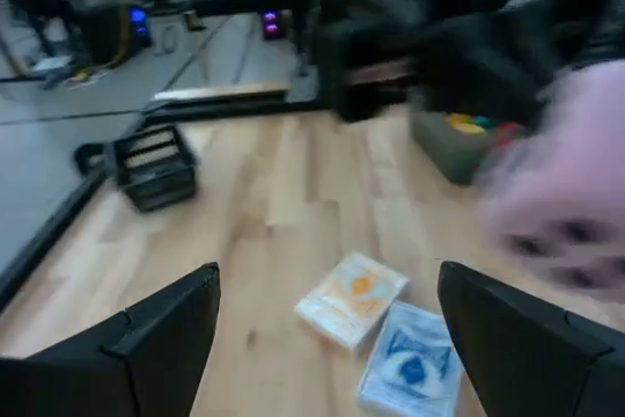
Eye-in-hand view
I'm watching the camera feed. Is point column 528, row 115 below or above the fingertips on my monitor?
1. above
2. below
1
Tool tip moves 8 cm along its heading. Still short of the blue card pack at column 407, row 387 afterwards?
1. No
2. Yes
2
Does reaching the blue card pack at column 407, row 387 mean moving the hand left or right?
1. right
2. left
1
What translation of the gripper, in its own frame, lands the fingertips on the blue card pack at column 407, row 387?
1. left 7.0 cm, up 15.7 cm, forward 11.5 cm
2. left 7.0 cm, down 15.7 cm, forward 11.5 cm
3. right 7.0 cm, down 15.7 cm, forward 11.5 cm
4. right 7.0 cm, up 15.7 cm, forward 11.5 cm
3
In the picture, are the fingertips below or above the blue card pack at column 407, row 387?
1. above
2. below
1
